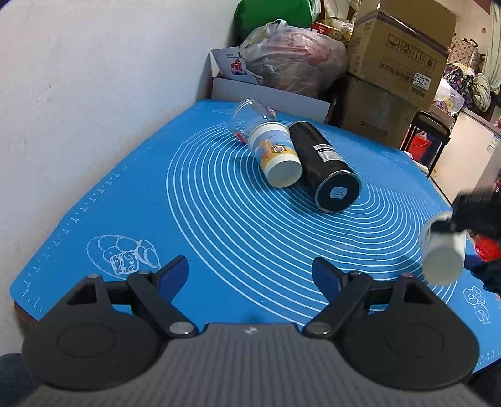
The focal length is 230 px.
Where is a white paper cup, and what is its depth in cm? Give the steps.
Pixel: (270, 143)
Edges: (259, 163), (293, 145)
Apparent size = √((293 − 259)² + (163 − 145)²) = 38 px
True size ≈ 5.6 cm
Distance = focal length × true size ÷ apparent size = 230 × 5.6 ÷ 38 = 33.9 cm
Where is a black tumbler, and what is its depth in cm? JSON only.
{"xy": [333, 182], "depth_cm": 28.4}
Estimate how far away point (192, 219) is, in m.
0.26
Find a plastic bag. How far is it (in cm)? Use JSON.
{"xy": [294, 59], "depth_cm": 62.8}
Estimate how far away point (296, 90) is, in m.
0.65
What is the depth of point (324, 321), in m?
0.06
